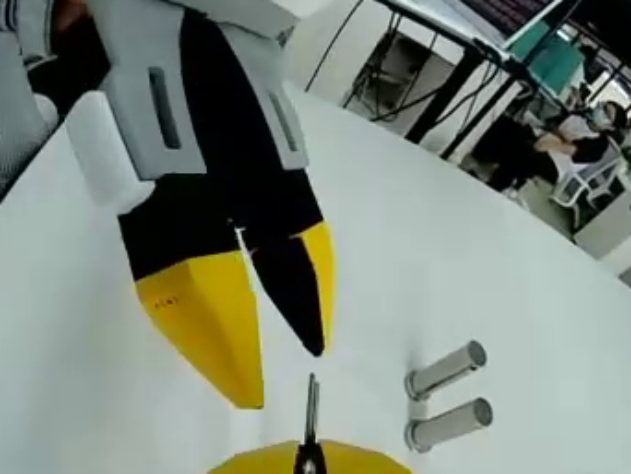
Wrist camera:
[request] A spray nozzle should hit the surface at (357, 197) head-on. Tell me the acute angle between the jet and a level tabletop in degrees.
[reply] 90
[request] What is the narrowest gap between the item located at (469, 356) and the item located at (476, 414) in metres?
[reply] 0.02
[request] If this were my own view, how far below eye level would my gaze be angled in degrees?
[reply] 42
